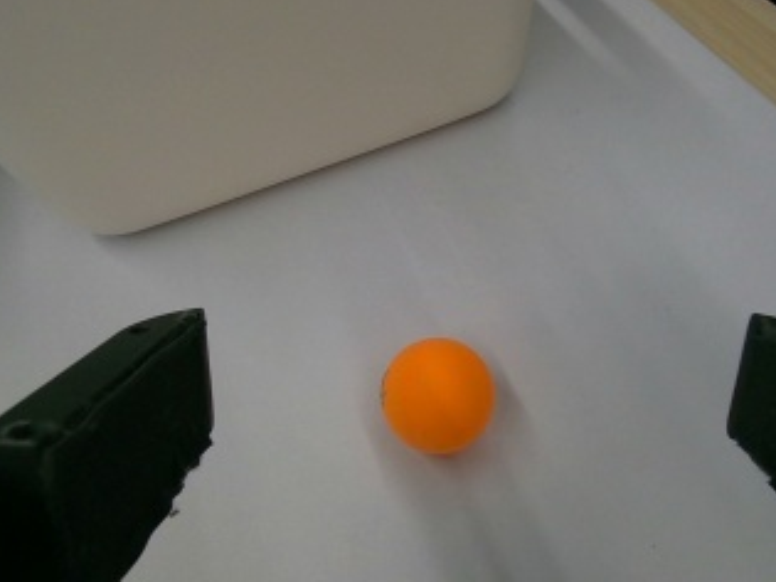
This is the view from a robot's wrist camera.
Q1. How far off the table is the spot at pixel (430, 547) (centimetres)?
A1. 0.0 cm.

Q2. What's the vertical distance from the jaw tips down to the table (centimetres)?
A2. 10.3 cm.

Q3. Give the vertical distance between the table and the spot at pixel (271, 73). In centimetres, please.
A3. 6.9 cm.

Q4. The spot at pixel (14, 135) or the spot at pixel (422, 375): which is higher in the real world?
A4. The spot at pixel (14, 135).

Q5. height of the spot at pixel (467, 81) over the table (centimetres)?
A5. 3.1 cm.

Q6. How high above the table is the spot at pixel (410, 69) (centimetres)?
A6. 4.9 cm.

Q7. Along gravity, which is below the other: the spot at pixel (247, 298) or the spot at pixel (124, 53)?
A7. The spot at pixel (247, 298).

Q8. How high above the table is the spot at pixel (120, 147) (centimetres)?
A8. 5.8 cm.

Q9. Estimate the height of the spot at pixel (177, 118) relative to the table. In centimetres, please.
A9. 6.3 cm.

